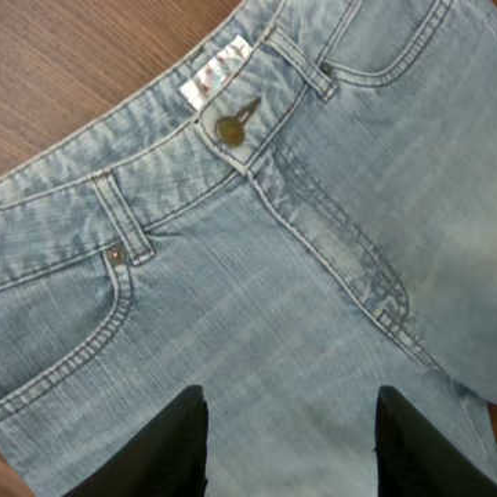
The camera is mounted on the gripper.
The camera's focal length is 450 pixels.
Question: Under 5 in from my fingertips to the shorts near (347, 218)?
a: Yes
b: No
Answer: b

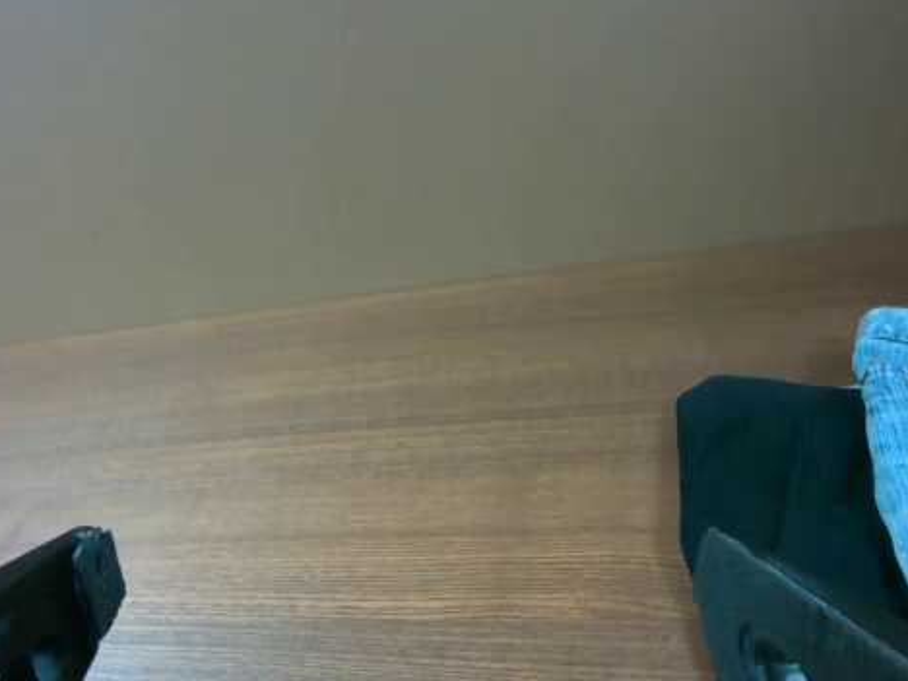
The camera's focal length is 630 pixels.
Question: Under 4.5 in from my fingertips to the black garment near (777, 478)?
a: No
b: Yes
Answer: a

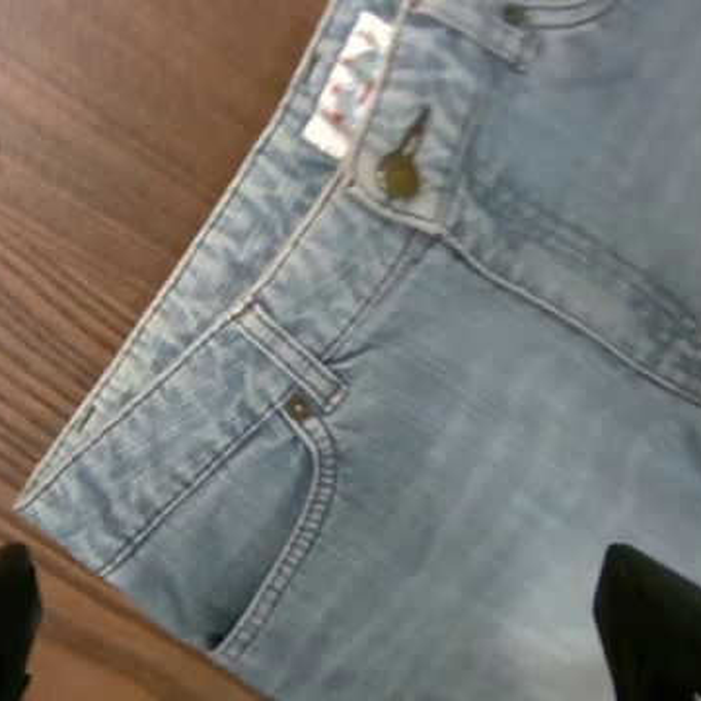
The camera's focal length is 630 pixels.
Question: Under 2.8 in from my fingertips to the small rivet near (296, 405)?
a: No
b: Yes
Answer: a

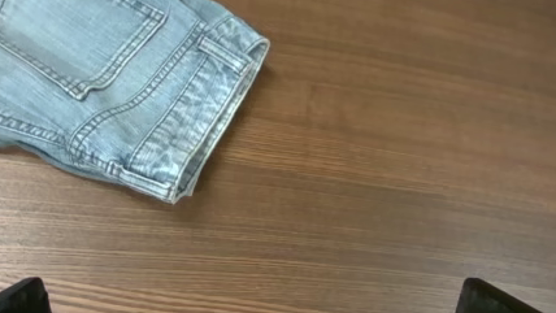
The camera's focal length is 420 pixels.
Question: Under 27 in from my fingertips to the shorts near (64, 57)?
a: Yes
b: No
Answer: a

